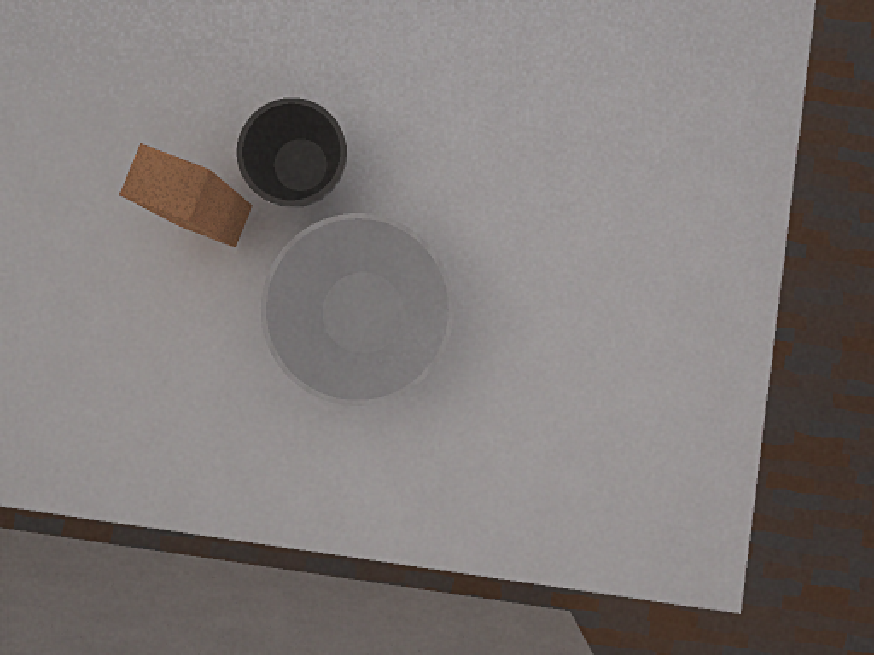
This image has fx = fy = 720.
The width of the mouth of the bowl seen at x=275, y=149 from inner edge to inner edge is 7.3 cm.
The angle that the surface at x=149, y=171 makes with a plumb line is 90 degrees.
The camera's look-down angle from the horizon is 87 degrees.
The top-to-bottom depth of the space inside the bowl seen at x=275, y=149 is 3.6 cm.
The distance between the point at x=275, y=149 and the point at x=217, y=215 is 8.9 cm.
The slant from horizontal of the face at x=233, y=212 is 90 degrees.
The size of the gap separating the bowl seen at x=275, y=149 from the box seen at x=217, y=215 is 0.9 cm.
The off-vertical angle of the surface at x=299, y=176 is 90 degrees.
